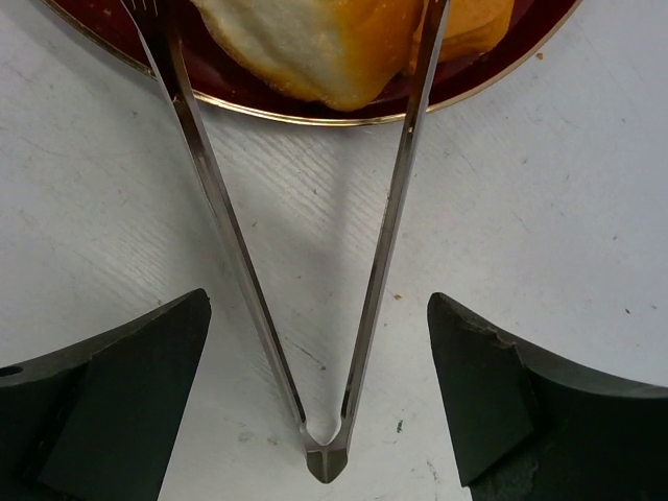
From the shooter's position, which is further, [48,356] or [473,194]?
[473,194]

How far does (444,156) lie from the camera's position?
214mm

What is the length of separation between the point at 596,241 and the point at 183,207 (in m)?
0.238

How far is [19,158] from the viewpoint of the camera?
17.1 centimetres

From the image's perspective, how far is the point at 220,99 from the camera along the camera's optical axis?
0.164 m

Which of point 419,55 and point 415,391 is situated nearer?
point 419,55

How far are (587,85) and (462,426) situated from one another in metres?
0.212

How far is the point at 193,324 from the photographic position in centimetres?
13.7

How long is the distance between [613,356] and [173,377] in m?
0.276

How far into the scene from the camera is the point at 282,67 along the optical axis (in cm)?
14.5

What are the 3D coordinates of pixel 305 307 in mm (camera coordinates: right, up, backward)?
(-15, -26, -212)

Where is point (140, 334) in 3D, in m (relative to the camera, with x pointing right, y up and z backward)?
(-0.048, -0.019, -0.101)

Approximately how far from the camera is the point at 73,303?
0.186 metres

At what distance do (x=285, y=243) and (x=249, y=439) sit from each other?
108 millimetres

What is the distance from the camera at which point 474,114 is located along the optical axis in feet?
0.701

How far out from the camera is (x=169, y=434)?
0.119m

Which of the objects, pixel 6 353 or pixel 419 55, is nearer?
pixel 419 55

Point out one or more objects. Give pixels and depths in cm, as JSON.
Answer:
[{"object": "fake bread", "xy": [314, 47], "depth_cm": 13.1}, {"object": "white table", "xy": [543, 240], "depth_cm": 23.8}, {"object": "dark red plate", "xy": [491, 76], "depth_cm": 18.4}]
